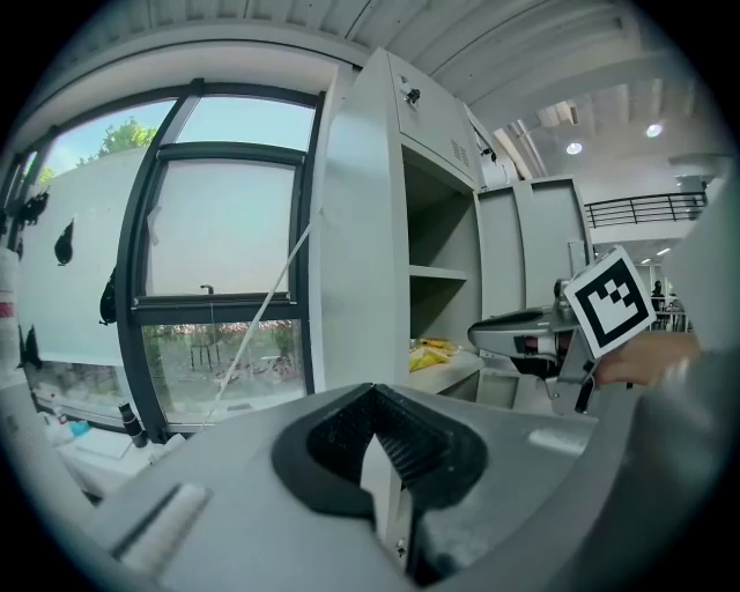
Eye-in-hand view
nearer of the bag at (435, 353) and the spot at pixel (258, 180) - the bag at (435, 353)
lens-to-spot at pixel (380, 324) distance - 26.1 cm
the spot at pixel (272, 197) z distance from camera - 76.1 cm
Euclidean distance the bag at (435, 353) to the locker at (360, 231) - 28.6 cm
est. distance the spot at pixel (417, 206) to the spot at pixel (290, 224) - 64.2 cm
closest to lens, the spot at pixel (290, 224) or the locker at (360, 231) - the locker at (360, 231)
